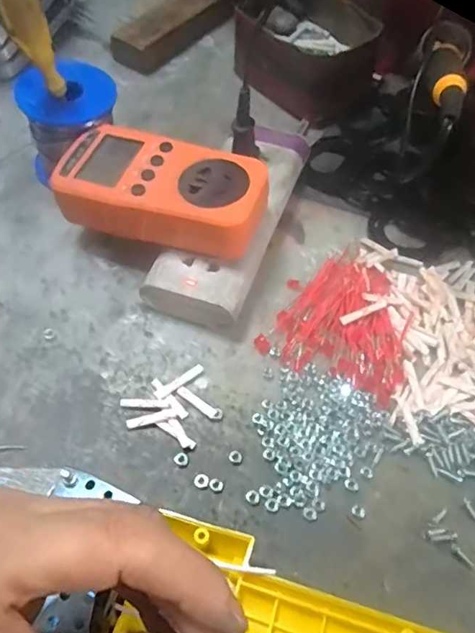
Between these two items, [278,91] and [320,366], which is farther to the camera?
[278,91]

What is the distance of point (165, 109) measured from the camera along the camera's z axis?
45.6 centimetres

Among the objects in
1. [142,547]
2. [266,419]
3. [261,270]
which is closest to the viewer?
[142,547]

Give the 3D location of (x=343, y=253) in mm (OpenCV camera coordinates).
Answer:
(74, -44, 372)

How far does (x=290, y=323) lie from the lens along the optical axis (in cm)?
33.8

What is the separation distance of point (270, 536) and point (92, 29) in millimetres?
469

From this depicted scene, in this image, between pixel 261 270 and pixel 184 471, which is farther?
pixel 261 270

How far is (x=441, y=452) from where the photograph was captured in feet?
0.974

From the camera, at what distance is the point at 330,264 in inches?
14.43

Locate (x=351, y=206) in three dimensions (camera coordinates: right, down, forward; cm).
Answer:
(8.7, -8.4, 40.7)

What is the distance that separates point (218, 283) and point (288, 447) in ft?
0.343

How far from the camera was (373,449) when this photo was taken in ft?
0.970

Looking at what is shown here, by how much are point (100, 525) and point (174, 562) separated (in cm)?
2.2

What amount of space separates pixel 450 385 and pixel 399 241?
11.9 cm

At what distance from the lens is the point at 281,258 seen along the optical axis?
1.209ft

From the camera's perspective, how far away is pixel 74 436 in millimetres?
286

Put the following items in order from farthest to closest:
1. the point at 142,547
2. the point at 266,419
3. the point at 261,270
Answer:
1. the point at 261,270
2. the point at 266,419
3. the point at 142,547

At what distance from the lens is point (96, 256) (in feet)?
1.175

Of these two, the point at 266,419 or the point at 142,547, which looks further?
the point at 266,419

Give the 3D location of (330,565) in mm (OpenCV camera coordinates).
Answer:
(47, 125, 259)

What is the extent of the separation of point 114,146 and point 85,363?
0.462ft

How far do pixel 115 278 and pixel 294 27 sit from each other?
29.0cm

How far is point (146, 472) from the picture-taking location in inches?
10.97
